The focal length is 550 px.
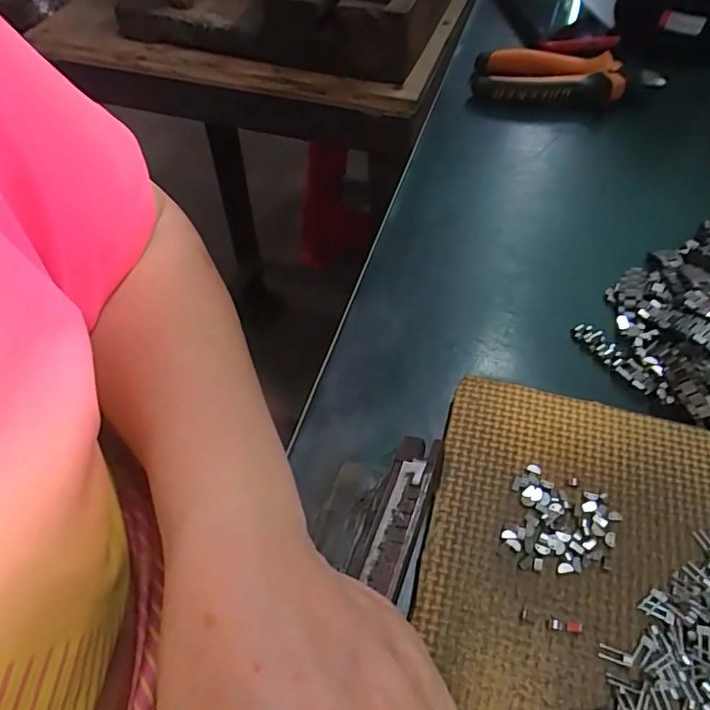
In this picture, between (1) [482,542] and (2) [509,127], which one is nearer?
(1) [482,542]

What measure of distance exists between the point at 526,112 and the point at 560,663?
0.398 m

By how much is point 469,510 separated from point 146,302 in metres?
0.178

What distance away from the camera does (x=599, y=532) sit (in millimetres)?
238

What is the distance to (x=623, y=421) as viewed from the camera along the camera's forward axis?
273 millimetres

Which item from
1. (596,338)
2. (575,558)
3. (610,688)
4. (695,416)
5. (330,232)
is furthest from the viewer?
(330,232)

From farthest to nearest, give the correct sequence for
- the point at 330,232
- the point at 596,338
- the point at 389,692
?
the point at 330,232, the point at 596,338, the point at 389,692

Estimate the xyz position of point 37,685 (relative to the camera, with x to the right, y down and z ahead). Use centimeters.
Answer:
(-9.0, 9.4, 15.5)

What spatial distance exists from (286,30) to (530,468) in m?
0.432

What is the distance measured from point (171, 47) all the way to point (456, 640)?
552 millimetres

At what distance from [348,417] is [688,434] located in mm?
169

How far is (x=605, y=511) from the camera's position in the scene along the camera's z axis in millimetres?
242

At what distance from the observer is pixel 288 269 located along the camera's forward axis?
1.162 m

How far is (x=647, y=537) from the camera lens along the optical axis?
0.789ft

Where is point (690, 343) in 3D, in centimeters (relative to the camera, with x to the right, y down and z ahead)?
(17.6, -0.6, 28.6)

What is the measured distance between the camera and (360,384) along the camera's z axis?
29.7 centimetres

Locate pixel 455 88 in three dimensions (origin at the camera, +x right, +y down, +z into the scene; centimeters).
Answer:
(8.7, -23.0, 47.0)

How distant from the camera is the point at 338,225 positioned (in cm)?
131.3

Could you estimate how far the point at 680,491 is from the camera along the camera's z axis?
0.252m

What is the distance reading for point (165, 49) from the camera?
1.715ft

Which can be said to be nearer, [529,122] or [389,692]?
[389,692]

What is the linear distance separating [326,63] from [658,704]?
0.510 m

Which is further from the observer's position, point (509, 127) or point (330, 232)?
point (330, 232)
